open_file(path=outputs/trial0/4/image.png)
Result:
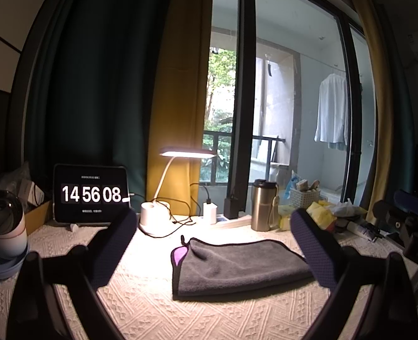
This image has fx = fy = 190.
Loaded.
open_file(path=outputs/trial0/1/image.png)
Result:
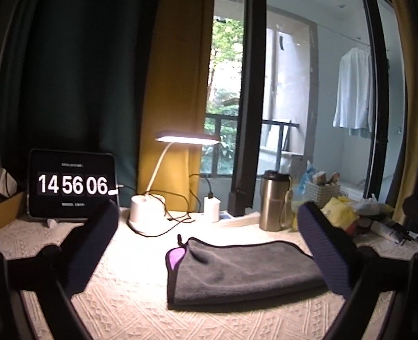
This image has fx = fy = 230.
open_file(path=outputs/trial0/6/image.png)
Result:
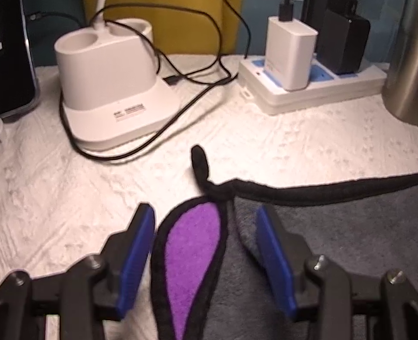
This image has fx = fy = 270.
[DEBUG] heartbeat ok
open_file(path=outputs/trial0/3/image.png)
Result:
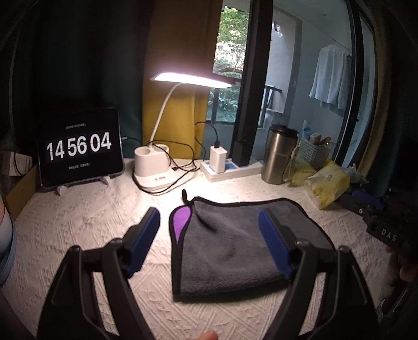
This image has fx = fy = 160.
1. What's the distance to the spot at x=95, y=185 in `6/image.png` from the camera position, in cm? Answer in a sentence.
It's roughly 18.2 cm from the lens.
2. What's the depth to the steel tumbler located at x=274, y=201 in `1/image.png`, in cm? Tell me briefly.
59.4 cm from the camera.
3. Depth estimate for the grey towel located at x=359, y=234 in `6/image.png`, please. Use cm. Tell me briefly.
15.4 cm.
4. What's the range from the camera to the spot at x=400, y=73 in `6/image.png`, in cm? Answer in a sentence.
Its depth is about 23.2 cm.
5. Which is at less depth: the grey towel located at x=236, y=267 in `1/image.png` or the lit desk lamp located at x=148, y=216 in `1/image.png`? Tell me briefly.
The grey towel.
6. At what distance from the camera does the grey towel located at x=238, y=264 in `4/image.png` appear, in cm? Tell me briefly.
About 39.9 cm from the camera.
